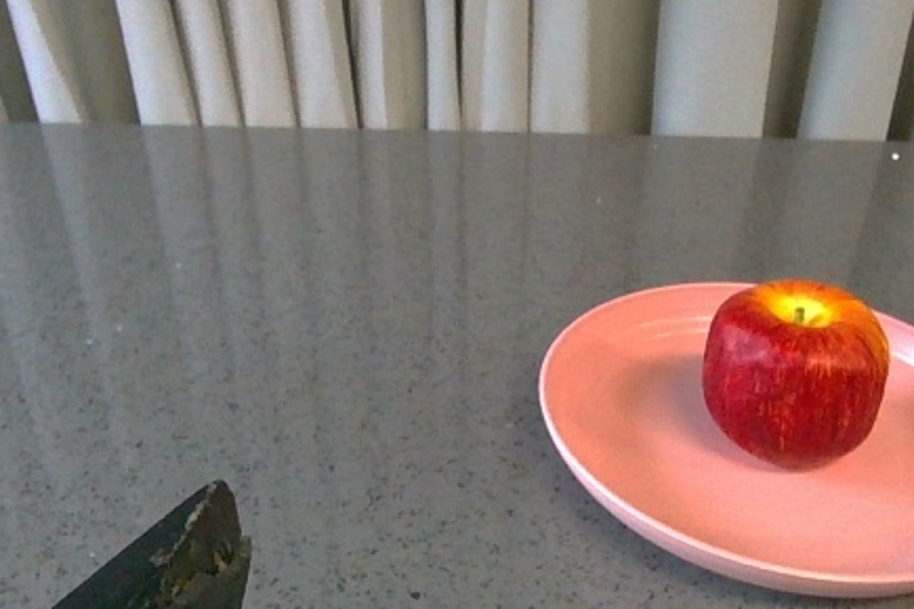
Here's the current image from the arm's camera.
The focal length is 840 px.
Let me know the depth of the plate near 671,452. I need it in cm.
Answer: 35 centimeters, roughly.
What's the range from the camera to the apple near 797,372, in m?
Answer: Looks like 0.30 meters.
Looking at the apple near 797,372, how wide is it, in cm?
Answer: Around 7 centimeters across.
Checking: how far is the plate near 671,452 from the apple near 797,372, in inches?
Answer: approx 3 inches
